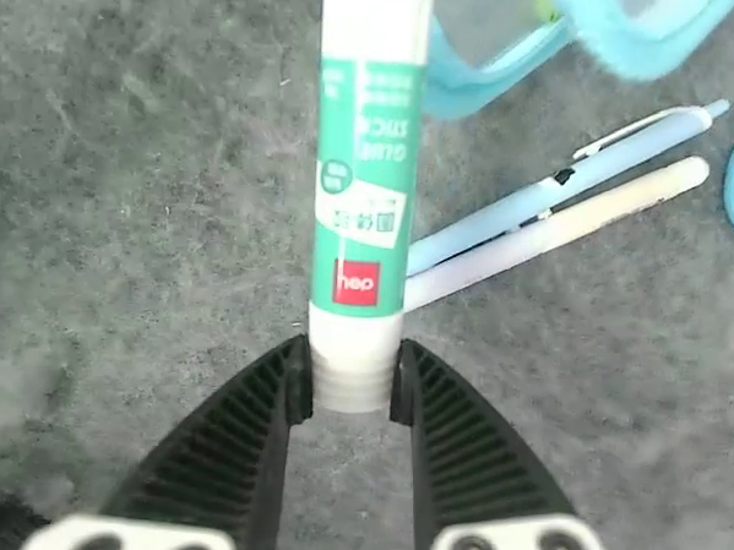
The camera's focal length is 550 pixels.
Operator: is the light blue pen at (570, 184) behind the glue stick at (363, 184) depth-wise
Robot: yes
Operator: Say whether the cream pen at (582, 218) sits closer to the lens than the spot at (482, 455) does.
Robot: no
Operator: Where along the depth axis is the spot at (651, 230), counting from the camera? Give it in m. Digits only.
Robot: 0.215
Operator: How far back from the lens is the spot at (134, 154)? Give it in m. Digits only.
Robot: 0.195
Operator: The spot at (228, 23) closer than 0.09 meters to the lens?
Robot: no
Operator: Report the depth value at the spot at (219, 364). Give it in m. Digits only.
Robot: 0.213
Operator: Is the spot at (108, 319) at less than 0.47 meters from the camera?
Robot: yes
